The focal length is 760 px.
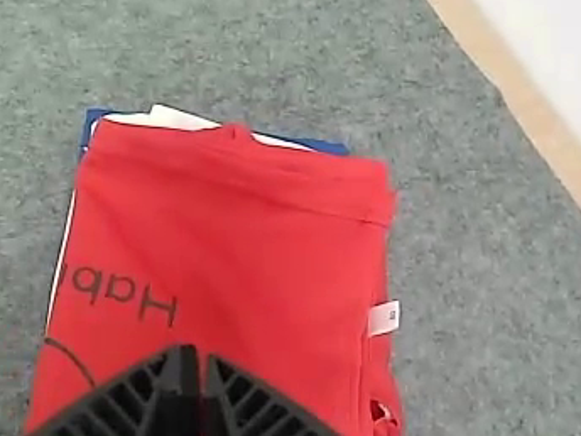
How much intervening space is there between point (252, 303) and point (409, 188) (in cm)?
16.0

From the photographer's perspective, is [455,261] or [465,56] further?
[465,56]

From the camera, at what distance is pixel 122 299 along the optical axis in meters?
0.33

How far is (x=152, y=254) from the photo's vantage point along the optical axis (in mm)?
346

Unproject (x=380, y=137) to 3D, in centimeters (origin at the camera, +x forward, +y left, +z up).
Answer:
(47.5, -5.6, 4.9)

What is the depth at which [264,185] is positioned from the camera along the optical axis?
0.36 m

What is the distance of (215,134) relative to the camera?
0.37m

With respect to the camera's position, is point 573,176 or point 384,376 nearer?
point 384,376

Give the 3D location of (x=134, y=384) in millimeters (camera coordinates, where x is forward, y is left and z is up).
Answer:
(124, 26, -27)

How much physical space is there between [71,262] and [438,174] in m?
0.24

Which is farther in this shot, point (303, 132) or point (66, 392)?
point (303, 132)

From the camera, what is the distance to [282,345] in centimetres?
33.5

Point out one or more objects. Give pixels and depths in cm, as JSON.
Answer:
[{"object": "red shirt", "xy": [223, 277], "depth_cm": 34.7}]

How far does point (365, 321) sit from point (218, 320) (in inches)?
2.62

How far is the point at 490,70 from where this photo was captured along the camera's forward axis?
539mm

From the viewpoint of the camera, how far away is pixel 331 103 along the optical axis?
47.7 cm

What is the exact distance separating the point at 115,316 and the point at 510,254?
0.25m

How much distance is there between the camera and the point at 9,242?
0.37 m
